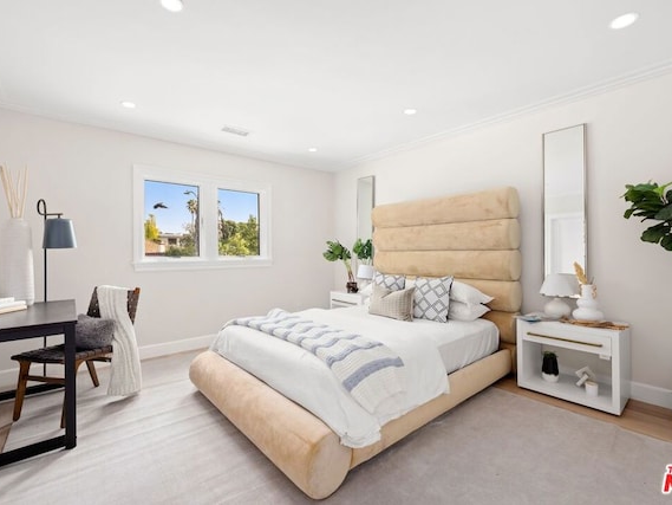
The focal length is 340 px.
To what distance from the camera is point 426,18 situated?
2.00m

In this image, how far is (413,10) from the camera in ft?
6.34

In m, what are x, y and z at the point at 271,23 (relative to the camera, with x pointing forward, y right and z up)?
(2.05, -0.39, 1.38)

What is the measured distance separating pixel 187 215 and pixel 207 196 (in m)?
0.35

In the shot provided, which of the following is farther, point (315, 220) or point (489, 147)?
point (315, 220)

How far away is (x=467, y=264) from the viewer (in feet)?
11.4

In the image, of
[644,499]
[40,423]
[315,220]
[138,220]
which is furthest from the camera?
[315,220]

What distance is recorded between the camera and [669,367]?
99.1 inches

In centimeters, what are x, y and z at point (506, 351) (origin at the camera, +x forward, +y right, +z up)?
(312, 158, -92)

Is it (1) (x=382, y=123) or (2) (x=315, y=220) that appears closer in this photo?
(1) (x=382, y=123)

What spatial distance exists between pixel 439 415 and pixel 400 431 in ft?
1.85

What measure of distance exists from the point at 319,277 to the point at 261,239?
112 centimetres

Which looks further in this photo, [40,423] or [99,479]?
[40,423]

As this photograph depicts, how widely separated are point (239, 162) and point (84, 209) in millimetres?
1850

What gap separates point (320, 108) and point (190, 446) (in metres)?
2.92

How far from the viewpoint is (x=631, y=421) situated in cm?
235

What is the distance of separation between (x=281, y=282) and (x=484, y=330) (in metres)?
2.94

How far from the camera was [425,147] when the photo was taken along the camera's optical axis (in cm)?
416

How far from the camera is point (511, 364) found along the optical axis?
3.16 metres

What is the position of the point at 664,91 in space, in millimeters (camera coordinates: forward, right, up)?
(2528, 2493, 1218)

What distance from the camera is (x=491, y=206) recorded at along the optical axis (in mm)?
3294

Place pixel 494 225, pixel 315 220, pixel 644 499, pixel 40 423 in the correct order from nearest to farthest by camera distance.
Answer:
pixel 644 499
pixel 40 423
pixel 494 225
pixel 315 220

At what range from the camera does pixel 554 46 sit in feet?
7.42
